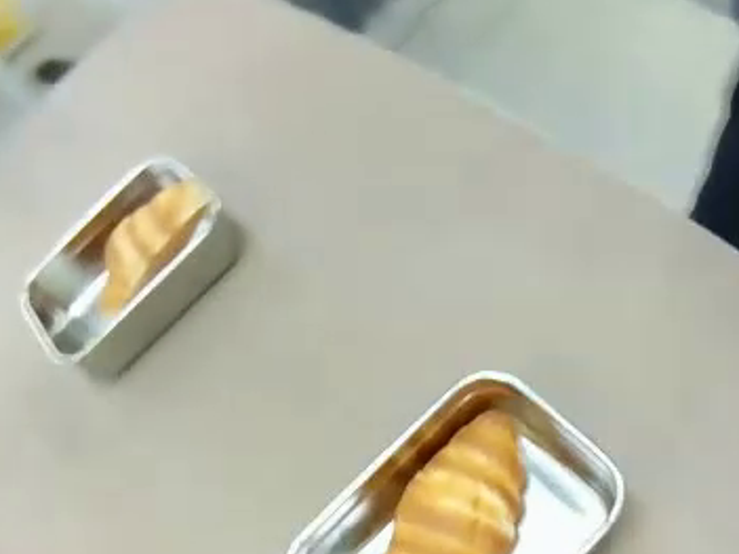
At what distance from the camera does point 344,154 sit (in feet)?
2.15

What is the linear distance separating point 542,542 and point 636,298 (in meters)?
0.18

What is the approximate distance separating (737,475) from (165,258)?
0.45m

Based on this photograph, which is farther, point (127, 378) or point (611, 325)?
point (127, 378)

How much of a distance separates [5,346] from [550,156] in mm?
534

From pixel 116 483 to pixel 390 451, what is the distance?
25.2 centimetres

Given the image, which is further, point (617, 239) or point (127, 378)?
point (127, 378)

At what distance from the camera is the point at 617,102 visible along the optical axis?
1.75 metres

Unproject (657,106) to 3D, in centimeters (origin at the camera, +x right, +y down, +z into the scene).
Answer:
(67.8, -41.6, 170.1)

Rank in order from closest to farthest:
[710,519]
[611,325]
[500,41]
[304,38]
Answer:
[710,519], [611,325], [304,38], [500,41]

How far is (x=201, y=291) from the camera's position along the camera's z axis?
629 mm

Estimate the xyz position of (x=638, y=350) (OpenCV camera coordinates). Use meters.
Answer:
(0.177, 0.045, 0.478)

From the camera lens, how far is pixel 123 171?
75.7cm

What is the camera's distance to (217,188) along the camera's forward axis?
2.264 feet

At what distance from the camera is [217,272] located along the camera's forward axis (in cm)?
63.2

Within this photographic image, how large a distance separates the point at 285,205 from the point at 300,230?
0.03 meters

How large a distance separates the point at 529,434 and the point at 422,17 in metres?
1.86

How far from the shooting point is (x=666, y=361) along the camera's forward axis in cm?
46.8

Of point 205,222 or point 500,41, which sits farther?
point 500,41

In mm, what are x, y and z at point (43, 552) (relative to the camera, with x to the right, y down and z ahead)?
(-267, 219, 554)

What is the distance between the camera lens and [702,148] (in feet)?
5.25

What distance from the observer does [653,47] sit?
1.80 metres

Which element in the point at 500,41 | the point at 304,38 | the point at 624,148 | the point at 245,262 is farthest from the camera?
the point at 500,41
